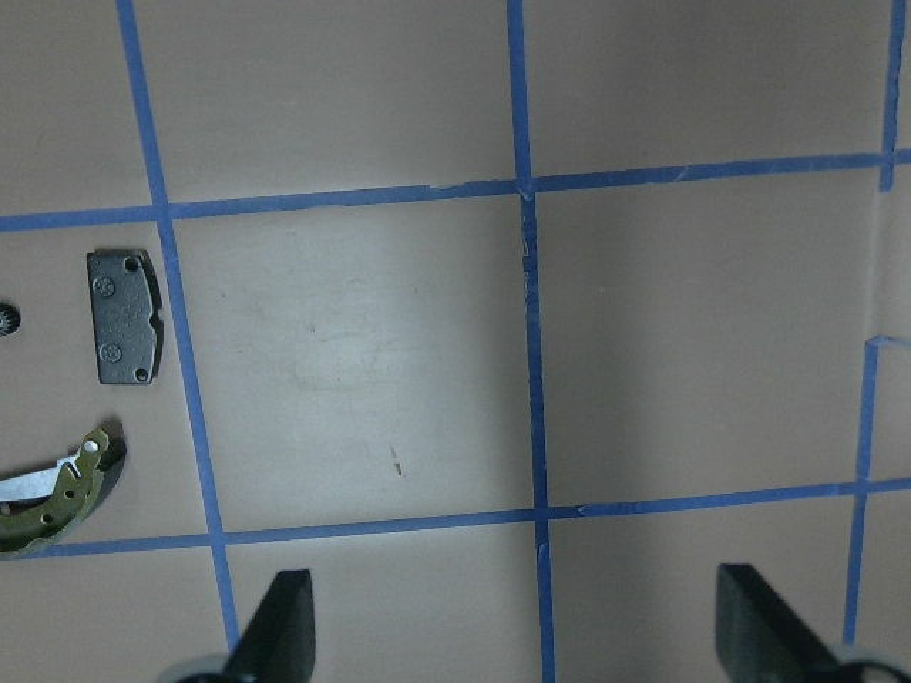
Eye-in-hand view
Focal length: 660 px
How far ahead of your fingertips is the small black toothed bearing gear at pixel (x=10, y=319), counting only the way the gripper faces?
Roughly 28.4 centimeters.
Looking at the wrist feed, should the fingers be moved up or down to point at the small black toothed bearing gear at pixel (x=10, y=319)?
Head up to aim at the small black toothed bearing gear at pixel (x=10, y=319).
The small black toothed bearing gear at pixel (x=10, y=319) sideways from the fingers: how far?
Maybe 31.5 centimeters left.
